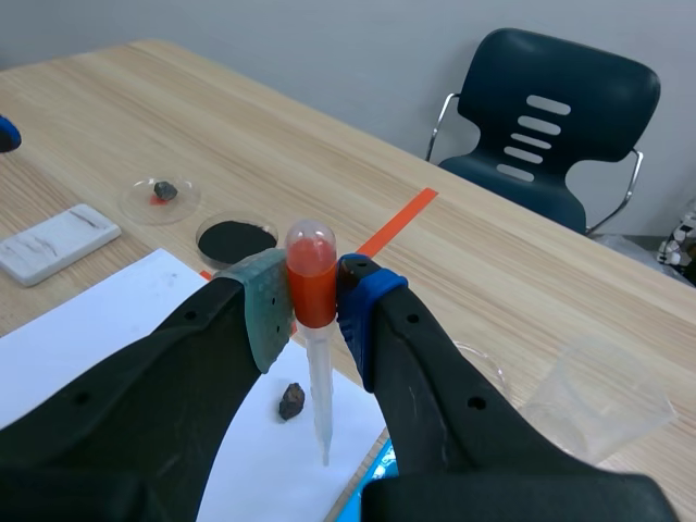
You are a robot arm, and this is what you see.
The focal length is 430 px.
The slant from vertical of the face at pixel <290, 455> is 89°.
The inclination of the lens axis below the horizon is 45°.
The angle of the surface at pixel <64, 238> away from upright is 87°.
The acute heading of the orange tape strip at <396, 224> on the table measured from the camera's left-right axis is 55°.
